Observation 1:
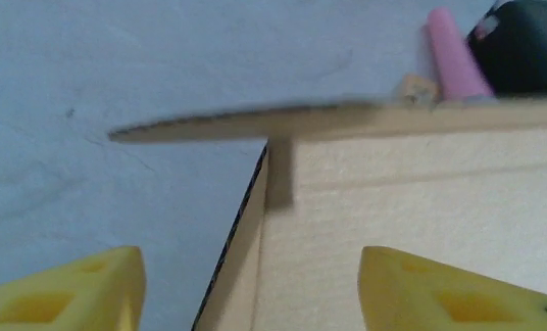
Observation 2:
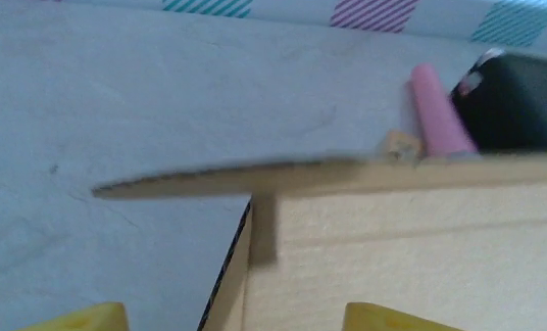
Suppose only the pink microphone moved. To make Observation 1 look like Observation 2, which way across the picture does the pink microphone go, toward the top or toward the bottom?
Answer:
Toward the bottom.
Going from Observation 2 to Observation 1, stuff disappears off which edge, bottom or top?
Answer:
Top.
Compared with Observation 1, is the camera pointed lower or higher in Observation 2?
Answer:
Higher.
